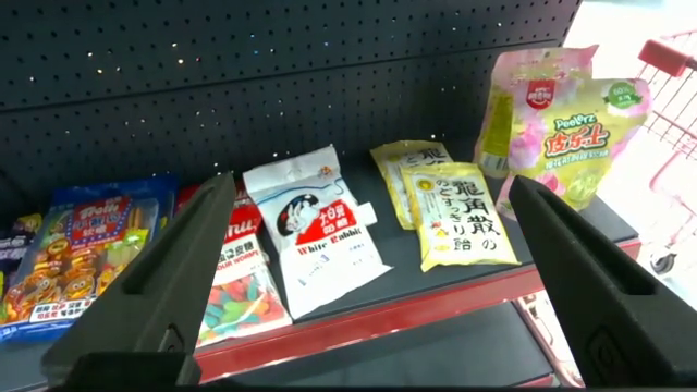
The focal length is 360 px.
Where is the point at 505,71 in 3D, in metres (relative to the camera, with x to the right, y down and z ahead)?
(0.217, -0.180, 0.487)

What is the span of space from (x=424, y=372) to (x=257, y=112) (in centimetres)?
63.5

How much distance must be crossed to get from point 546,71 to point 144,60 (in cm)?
55.0

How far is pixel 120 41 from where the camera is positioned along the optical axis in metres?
0.442

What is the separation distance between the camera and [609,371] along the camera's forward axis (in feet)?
0.260

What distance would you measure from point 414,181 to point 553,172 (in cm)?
19.2

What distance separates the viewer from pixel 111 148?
52.5 cm

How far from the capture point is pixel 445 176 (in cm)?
57.4

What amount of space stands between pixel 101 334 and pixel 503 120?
55.2 cm

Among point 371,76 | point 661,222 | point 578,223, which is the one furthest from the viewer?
point 661,222

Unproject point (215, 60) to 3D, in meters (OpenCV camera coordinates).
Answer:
(-0.182, -0.194, 0.486)

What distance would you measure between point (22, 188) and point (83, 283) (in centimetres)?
22.4

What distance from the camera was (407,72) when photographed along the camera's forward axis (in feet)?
1.887

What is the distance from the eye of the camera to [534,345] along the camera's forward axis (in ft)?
2.662

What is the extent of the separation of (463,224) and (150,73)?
474 mm

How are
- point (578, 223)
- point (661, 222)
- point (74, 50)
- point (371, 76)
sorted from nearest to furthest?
point (578, 223), point (74, 50), point (371, 76), point (661, 222)

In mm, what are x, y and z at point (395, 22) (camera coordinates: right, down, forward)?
(71, -264, 520)

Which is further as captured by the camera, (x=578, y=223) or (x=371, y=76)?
(x=371, y=76)

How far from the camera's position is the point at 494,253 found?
0.483 m

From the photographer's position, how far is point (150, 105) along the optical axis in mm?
500

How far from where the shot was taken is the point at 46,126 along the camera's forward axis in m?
0.480

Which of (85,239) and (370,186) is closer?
(85,239)

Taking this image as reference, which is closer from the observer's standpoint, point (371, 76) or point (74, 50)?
point (74, 50)
